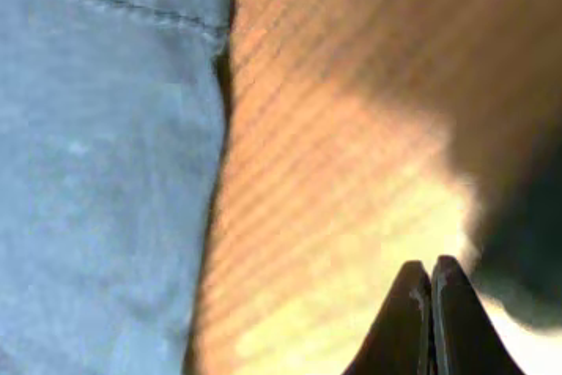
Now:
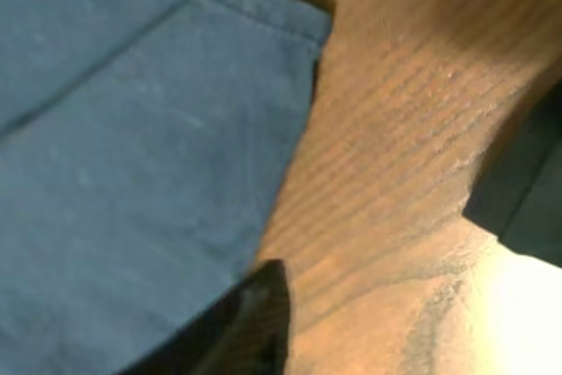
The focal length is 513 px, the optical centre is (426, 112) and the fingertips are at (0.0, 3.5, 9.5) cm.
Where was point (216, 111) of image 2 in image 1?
[100, 132]
